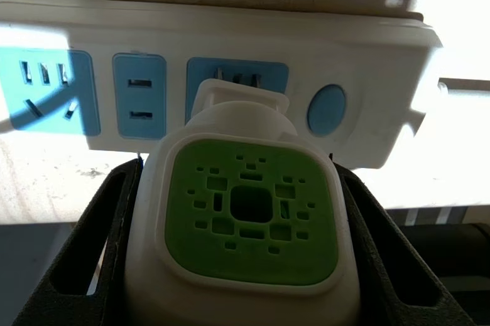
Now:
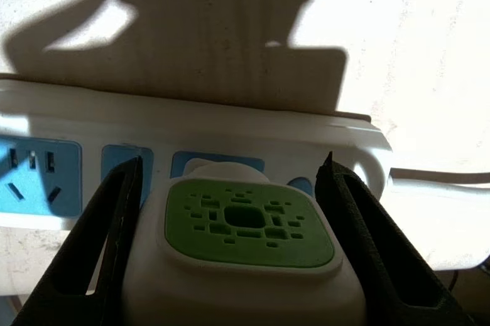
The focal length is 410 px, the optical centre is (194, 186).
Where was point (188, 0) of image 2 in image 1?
out of view
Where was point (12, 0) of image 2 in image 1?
out of view
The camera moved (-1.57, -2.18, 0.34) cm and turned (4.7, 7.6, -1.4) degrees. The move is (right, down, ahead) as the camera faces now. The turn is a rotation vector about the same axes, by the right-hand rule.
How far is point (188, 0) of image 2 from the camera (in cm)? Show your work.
In image 1: out of view, so can't triangulate
Depth ≈ 12.2 cm
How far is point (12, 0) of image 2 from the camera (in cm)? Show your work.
In image 1: out of view, so can't triangulate
Depth ≈ 11.6 cm
